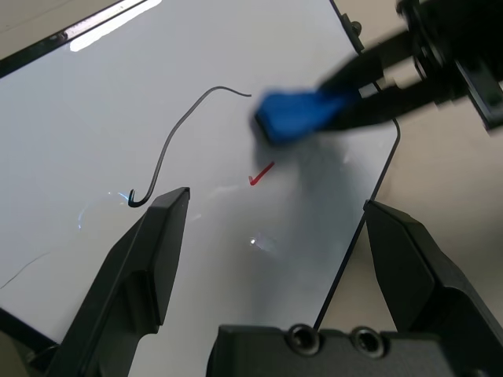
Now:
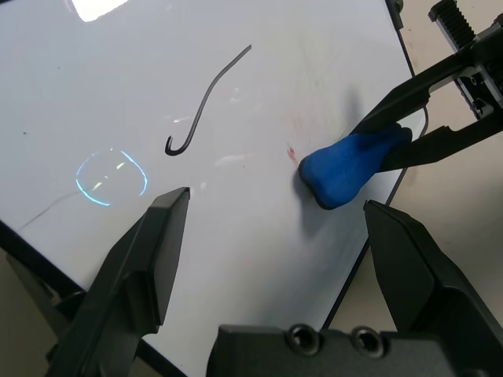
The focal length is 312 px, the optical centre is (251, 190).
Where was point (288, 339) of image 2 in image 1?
on the gripper
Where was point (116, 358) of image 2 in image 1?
on the gripper
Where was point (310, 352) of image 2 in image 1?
on the gripper
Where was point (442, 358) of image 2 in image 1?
on the gripper
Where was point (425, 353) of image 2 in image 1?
on the gripper
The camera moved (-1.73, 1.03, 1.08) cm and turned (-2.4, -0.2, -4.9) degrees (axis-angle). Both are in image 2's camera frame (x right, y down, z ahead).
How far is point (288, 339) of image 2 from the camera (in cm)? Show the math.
Same point in image 1: it moves with the camera, so can't triangulate
Depth by eye ≈ 5.8 cm
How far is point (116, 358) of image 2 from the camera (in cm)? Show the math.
Same point in image 1: it moves with the camera, so can't triangulate
Depth by eye ≈ 7.0 cm
